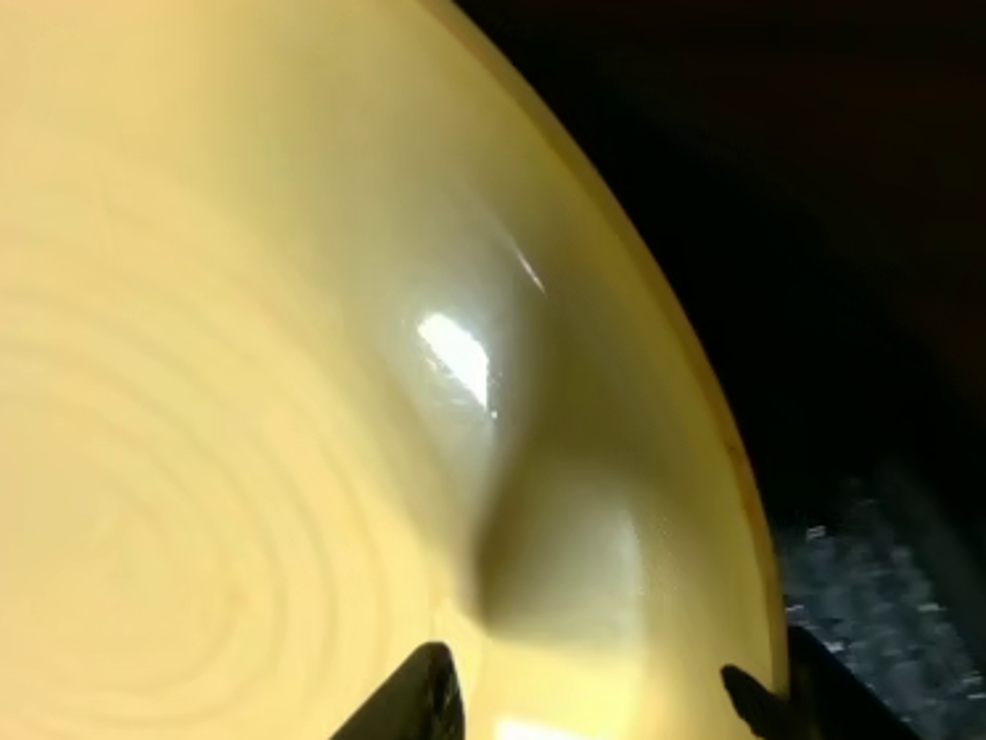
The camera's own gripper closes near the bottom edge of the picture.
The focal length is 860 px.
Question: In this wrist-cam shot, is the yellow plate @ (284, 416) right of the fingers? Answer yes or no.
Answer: no

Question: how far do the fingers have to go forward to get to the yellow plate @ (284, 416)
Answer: ~0.7 inches

